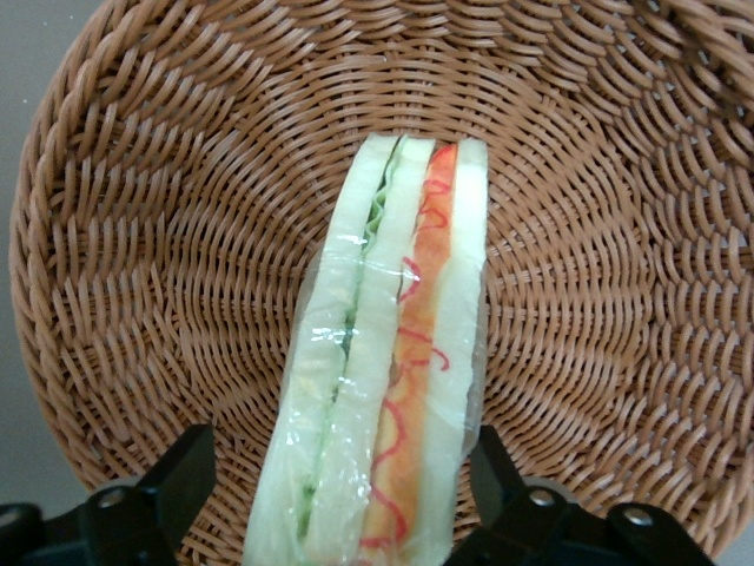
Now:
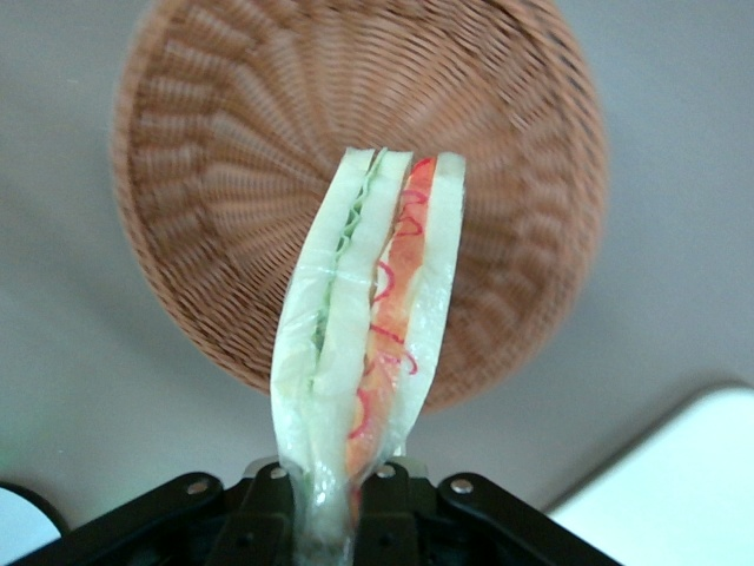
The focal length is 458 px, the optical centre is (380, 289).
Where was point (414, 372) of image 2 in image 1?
moved
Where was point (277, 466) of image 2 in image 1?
on the gripper
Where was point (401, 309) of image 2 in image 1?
moved
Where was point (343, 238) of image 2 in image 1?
moved
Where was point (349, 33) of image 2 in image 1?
[464, 83]
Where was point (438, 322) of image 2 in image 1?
moved
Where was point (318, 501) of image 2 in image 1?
moved
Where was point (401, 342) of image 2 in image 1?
moved
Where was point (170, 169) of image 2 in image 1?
[123, 198]
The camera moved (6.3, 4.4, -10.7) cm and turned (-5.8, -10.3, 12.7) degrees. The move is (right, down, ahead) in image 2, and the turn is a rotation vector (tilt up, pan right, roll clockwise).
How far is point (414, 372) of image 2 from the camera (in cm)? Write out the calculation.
Match in image 1: it moved, so can't triangulate
Depth by eye ≈ 13.9 cm
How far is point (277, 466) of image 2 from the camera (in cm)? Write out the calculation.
Match in image 1: it moves with the camera, so can't triangulate
Depth by eye ≈ 11.9 cm
